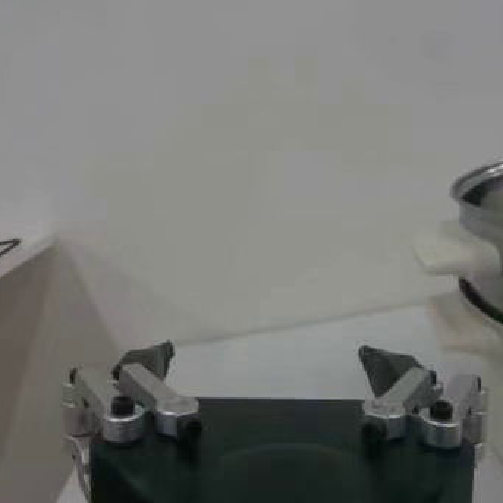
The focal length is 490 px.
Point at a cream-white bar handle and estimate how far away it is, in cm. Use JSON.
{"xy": [450, 252], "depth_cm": 31.4}
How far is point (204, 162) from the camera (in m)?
0.658
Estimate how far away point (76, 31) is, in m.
0.640
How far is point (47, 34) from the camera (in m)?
0.645
